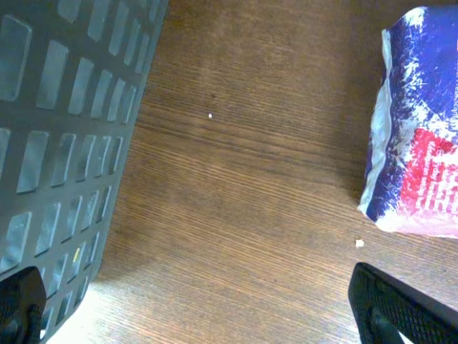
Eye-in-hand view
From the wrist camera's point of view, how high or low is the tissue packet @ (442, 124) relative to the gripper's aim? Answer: Up: 2.1 centimetres.
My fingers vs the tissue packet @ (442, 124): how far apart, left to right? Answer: Right: 13.5 centimetres.
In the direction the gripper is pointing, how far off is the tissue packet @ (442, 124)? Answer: 9.4 centimetres.
